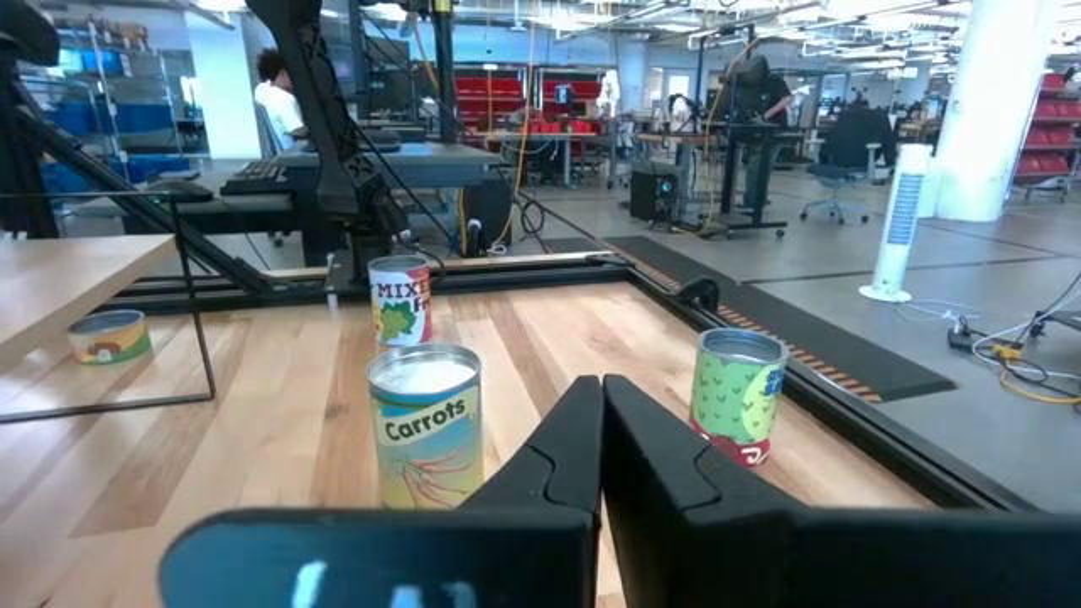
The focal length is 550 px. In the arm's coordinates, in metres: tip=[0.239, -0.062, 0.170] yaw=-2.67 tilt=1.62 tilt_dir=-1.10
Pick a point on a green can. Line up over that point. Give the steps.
Green can: pixel (740, 397)
Where the gripper would land: below the image
Gap right in the image ≈ 0.125 m
Gap up in the image ≈ 0.247 m
Image right, in the arm's axes = (cos(yaw), sin(yaw)) = (cos(-2.67), sin(-2.67)) = (-0.891, -0.454)
Image up, in the arm's axes = (-sin(yaw), cos(yaw)) = (0.454, -0.891)
Move = gap right · image right + gap up · image up = 0.125 · (-0.891, -0.454) + 0.247 · (0.454, -0.891) = (0.001, -0.277) m
Target = tip + move = (0.239, -0.062) + (0.001, -0.277) = (0.240, -0.339) m
Length of the move = √(0.001² + (-0.277)²) = 0.277 m
Lined up before the move (within 0.02 m)? 0.277 ≥ 0.02, so no
